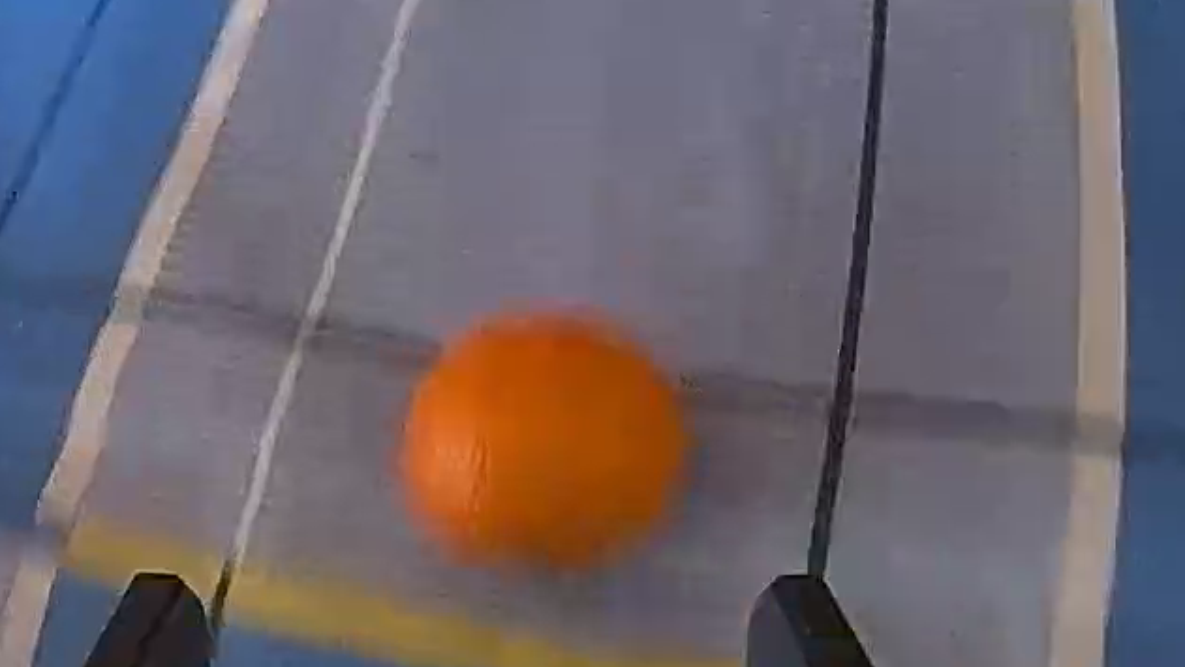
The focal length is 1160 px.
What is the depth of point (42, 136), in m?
0.244
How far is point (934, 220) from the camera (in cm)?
18.0
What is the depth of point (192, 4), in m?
0.249
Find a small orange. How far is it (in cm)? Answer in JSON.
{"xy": [543, 436], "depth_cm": 15.2}
